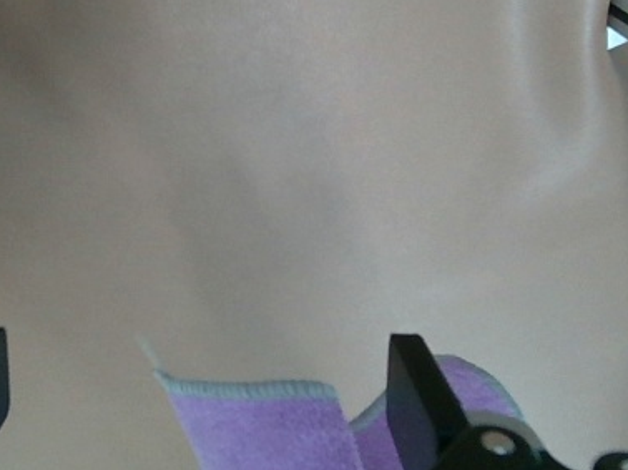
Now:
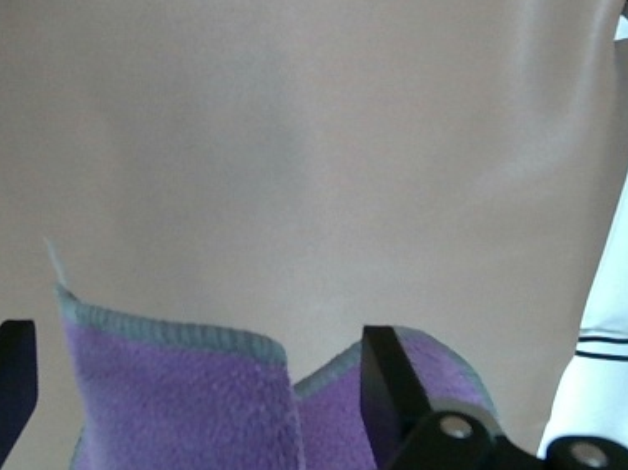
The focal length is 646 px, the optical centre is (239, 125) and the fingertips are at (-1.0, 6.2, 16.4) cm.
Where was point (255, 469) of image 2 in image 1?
out of view
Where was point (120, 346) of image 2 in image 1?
[218, 406]
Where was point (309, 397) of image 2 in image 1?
[373, 421]
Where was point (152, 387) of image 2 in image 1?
[245, 431]
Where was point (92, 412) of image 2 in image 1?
[206, 458]
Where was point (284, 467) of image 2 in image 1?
out of view
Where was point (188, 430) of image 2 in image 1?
[275, 457]
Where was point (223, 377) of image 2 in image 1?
[293, 415]
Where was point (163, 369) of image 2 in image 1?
[251, 417]
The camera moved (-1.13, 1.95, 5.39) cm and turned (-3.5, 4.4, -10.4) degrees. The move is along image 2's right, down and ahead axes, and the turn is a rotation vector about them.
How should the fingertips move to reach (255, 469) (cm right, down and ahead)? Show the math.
In image 1: out of view, so can't triangulate
Depth: about 14.8 cm
Right of the camera = (x - centre x) * depth / focal length = (255 - 239) * 14.8 / 646 = 0.4 cm
Down from the camera = (y - centre y) * depth / focal length = (469 - 125) * 14.8 / 646 = 7.9 cm
From the fingertips = (right, down, depth) - fingertips = (0.4, 7.9, 14.8) - (-1.0, 6.2, 16.4) = (1.4, 1.7, -1.6) cm
Would closing now pinch that exact spot? maybe
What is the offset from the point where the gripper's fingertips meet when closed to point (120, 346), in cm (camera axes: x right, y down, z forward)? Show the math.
In image 1: (218, 406)
Lens distortion: small
With the camera's turn undone = (218, 406) rotated by (3.5, -4.4, 10.4) degrees = (123, 350)
Disparity in y = 350 - 346 = 4 px, too small to triangulate
Depth: about 16.1 cm
Right of the camera = (x - centre x) * depth / focal length = (120 - 239) * 16.1 / 646 = -3.0 cm
Down from the camera = (y - centre y) * depth / focal length = (346 - 125) * 16.1 / 646 = 5.5 cm
From the fingertips = (right, down, depth) - fingertips = (-3.0, 5.5, 16.1) - (-1.0, 6.2, 16.4) = (-2.0, -0.7, -0.3) cm
Would closing now pinch that exact spot? yes
